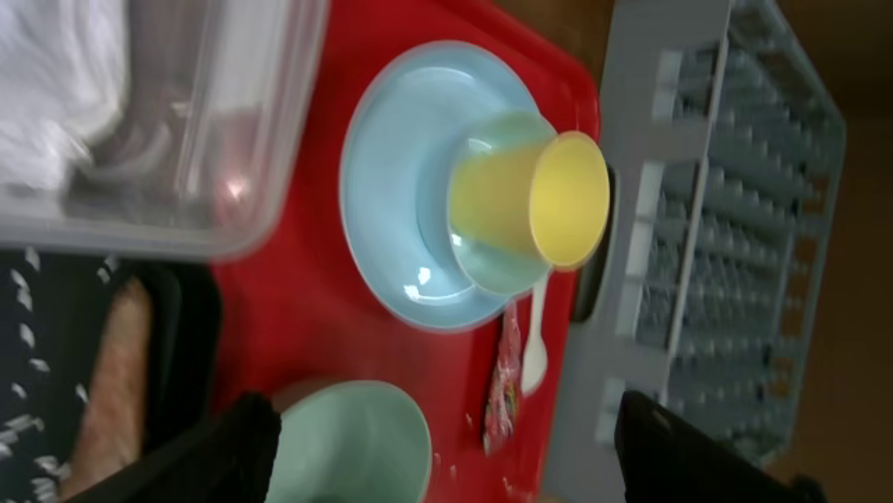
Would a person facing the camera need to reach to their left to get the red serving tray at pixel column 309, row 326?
no
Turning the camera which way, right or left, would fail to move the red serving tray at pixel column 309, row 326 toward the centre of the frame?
right
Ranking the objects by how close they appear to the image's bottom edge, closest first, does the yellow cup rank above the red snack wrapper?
no
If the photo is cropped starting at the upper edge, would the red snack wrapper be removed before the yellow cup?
no
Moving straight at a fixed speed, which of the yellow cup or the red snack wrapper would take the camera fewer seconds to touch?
the yellow cup
